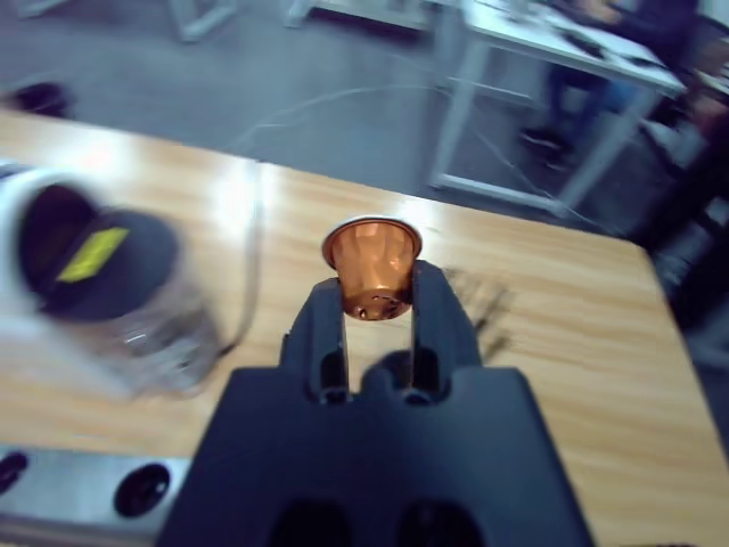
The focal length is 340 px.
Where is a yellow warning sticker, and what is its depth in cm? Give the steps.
Location: (97, 250)
Endpoints: (71, 282), (113, 228)
Size in pixels = √((113 − 71)² + (282 − 228)²) = 68 px
Physical size ≈ 4.8 cm
Depth = focal length × physical size ÷ size in pixels = 340 × 4.8 ÷ 68 = 24.0 cm
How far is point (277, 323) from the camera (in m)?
0.415
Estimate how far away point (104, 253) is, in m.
0.238
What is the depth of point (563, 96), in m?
1.971
